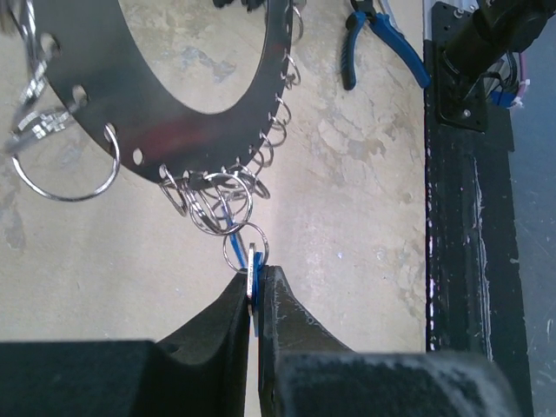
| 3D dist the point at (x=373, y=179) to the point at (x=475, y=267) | 143 millimetres |
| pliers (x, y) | (x=381, y=35) |
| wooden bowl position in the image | Not visible |
